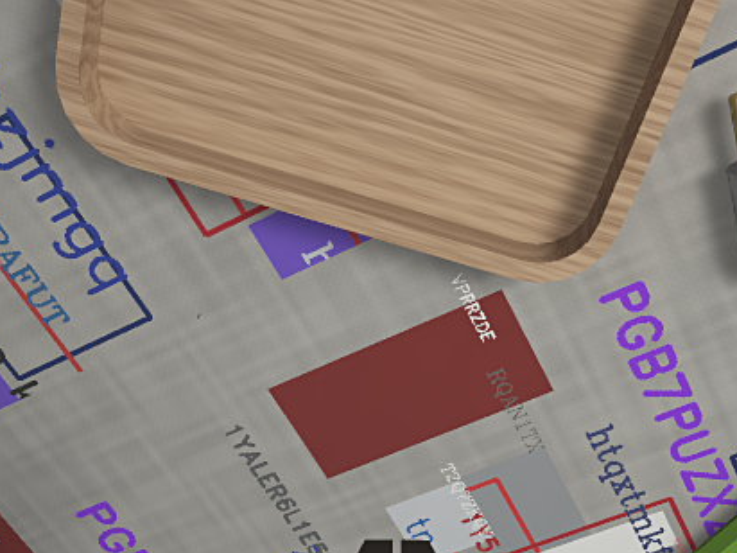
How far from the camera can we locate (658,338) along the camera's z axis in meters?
0.240

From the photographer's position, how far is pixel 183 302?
249 mm

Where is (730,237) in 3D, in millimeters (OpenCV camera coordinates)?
(92, -10, 226)

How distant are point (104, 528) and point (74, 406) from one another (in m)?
0.046

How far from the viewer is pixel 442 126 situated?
0.218 meters

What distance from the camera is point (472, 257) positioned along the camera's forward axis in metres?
0.219

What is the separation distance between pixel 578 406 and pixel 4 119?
0.556ft

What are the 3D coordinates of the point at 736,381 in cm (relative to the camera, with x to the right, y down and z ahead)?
(10.1, 2.9, 24.3)

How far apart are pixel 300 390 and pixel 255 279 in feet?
0.119

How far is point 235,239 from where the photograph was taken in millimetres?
240

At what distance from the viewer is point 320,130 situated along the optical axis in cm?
22.1

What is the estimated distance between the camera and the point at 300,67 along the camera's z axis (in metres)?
0.215

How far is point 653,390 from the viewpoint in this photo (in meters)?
0.247

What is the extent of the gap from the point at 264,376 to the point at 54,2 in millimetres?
110
